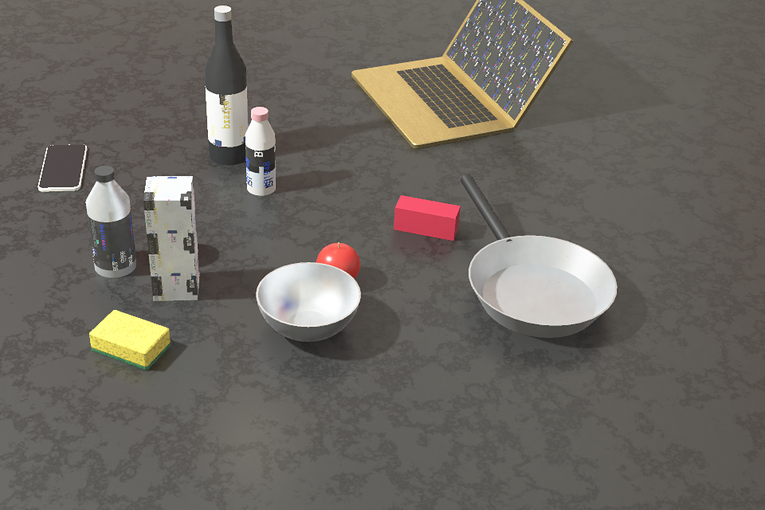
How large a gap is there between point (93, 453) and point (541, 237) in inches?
32.40

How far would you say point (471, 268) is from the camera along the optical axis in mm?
1823

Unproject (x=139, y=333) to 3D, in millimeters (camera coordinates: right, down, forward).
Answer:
(-364, 117, 1670)

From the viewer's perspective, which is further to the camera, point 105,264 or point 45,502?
point 105,264

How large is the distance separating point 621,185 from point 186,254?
867mm

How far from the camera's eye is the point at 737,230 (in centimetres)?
202.5

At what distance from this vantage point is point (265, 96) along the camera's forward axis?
7.742 feet

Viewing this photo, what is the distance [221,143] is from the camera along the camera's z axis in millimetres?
2103

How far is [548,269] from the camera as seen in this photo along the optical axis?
74.68 inches

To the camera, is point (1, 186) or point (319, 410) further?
point (1, 186)

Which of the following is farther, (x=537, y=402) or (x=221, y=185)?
(x=221, y=185)

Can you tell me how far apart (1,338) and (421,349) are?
2.102 feet

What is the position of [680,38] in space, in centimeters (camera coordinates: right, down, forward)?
(71.4, -51.9, 268.1)

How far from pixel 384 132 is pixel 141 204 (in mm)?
526

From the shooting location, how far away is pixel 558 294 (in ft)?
6.045

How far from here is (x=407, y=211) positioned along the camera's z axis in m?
1.950

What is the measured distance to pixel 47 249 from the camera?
1890mm
